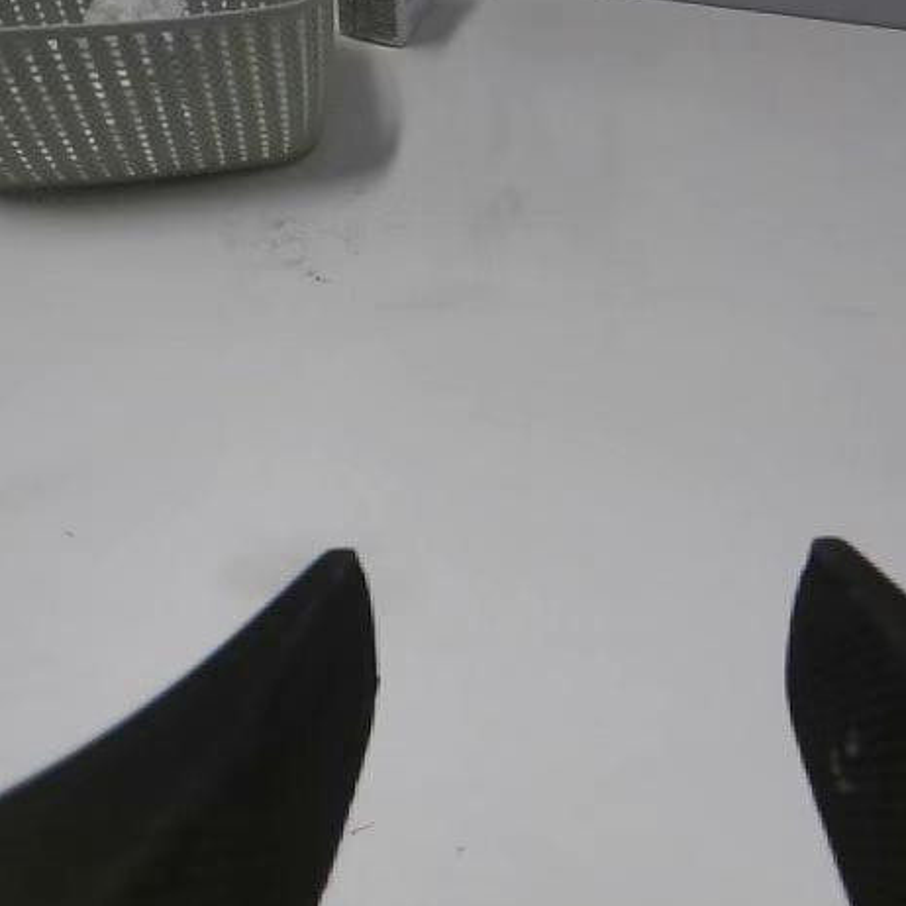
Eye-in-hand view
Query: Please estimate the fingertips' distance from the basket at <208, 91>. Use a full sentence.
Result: The gap between the jaw tips and the basket at <208, 91> is about 15.6 inches.
